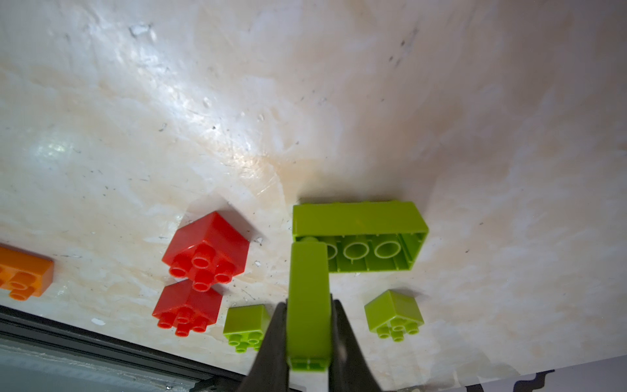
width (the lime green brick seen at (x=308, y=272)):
0.015 m
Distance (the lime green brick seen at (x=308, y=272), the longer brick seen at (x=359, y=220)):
0.035 m
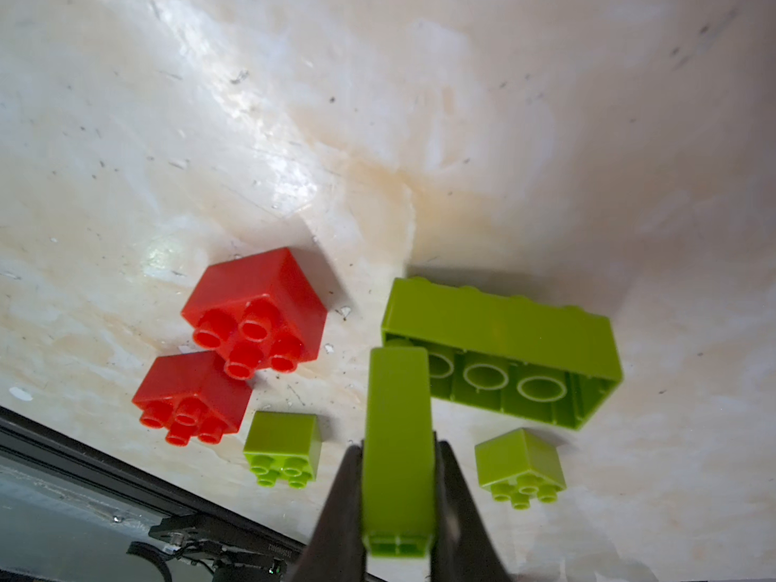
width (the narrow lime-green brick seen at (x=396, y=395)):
0.015 m
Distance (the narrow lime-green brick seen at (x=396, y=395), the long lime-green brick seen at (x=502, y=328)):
0.037 m
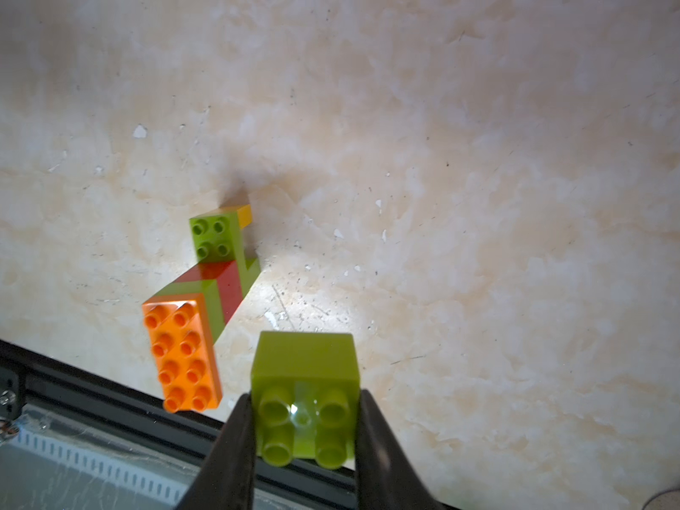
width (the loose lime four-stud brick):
0.031 m
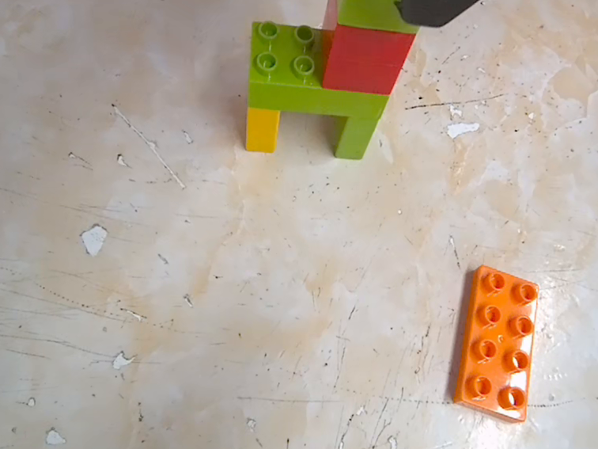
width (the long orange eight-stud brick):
0.035 m
